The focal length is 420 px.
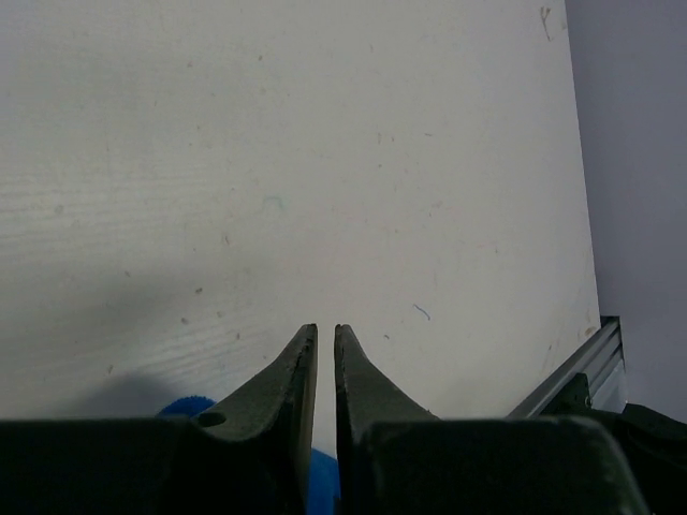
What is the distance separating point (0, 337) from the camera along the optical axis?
0.150m

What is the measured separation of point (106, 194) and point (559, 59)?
611 millimetres

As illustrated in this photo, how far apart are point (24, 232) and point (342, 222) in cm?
16.6

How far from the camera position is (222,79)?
0.216m

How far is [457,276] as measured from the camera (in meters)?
0.362

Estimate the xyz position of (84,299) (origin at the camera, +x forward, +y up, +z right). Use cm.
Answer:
(16.8, -1.6, -10.8)

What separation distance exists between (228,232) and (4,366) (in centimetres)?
10.4

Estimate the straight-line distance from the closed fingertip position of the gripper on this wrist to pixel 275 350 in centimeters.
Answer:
9.2

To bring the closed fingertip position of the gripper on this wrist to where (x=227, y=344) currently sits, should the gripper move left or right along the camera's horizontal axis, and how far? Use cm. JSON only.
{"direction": "left", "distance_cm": 5.4}

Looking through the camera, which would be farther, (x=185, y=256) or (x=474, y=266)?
(x=474, y=266)

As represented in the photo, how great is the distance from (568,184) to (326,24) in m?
0.433

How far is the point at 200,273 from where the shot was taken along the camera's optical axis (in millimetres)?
203

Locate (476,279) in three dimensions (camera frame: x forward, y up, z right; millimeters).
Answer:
(384, -17, 115)

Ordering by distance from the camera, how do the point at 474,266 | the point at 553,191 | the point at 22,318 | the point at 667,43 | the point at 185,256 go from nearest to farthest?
the point at 22,318, the point at 185,256, the point at 474,266, the point at 553,191, the point at 667,43

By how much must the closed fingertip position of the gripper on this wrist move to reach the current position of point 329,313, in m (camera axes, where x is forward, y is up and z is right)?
(0.111, -0.008, -0.005)

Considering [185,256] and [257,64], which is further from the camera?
[257,64]

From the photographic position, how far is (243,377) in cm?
21.6

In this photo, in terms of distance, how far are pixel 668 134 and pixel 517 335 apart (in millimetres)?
406

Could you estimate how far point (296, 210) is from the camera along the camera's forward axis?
24.6 centimetres

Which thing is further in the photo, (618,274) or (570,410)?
(618,274)

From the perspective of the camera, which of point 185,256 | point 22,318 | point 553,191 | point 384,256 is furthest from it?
point 553,191

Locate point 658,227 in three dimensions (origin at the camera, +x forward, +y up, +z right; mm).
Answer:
(617, 49, 459)

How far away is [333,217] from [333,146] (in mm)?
46

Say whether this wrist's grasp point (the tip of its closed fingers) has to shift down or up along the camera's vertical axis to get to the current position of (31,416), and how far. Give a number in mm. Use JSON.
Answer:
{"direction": "down", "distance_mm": 34}

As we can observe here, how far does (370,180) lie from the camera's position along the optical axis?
0.292 m

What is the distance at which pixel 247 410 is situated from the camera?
0.076 meters

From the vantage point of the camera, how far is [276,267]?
9.20 inches
